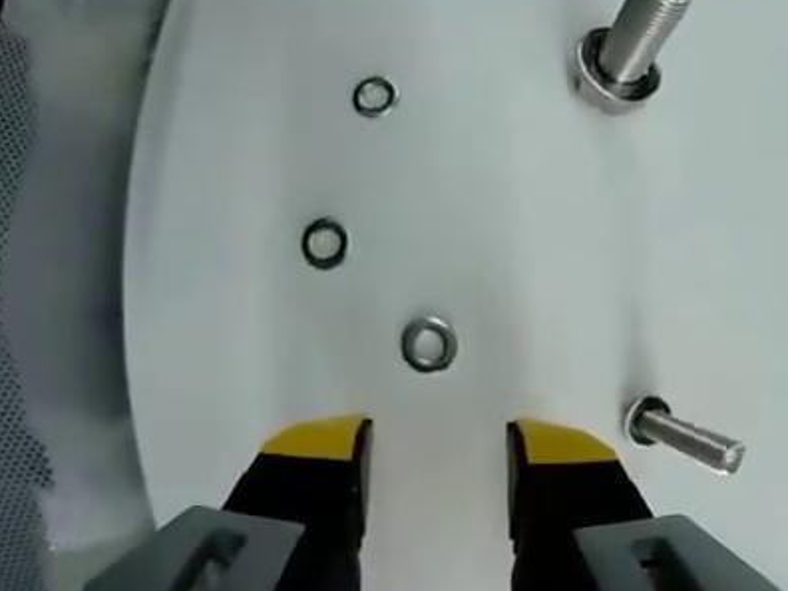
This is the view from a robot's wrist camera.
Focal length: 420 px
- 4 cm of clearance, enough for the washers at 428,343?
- yes
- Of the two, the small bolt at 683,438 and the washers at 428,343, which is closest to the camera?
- the small bolt
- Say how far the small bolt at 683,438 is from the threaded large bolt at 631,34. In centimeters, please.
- 13.0 cm
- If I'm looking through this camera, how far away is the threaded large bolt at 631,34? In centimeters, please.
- 11.8 cm
